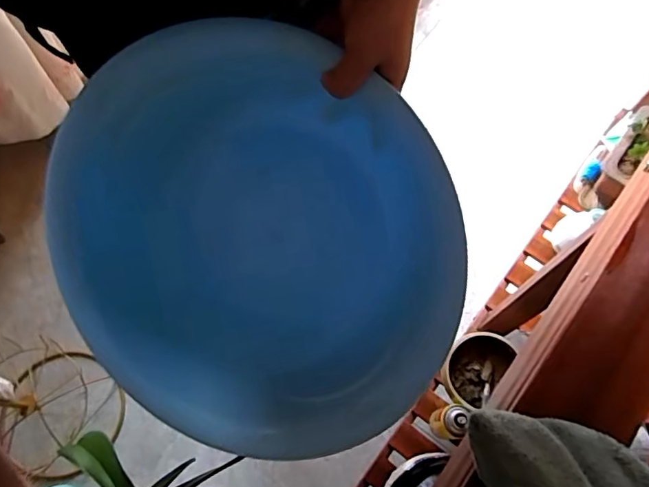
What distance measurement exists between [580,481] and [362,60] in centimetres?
33.2

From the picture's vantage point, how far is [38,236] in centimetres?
132.2

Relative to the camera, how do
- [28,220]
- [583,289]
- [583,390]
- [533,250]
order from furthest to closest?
[28,220], [533,250], [583,289], [583,390]

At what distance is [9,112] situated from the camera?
1.227m

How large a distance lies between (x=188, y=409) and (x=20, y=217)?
1144 millimetres

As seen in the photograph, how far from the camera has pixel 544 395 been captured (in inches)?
14.90

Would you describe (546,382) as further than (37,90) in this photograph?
No

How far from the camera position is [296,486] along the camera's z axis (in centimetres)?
105.7

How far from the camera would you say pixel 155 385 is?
1.558 ft

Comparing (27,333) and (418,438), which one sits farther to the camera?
(27,333)

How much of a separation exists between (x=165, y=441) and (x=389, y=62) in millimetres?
1001

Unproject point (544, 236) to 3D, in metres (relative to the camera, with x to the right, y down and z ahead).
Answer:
(0.518, -0.014, 1.160)

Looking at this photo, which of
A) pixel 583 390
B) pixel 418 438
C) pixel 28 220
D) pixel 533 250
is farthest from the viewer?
pixel 28 220

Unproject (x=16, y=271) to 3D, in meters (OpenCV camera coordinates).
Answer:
(-0.778, 0.073, 1.244)

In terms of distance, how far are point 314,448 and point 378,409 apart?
0.070 metres

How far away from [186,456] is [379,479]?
42.3 centimetres

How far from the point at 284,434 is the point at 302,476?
2.282ft

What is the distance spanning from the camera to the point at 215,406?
48.0 cm

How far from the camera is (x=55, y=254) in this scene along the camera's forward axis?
17.83 inches

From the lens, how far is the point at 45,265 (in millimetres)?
1287

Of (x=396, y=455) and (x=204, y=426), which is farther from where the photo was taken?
(x=396, y=455)

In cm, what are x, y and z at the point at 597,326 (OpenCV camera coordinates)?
(22.4, 6.8, 40.1)

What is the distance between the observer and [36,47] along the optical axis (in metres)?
1.233
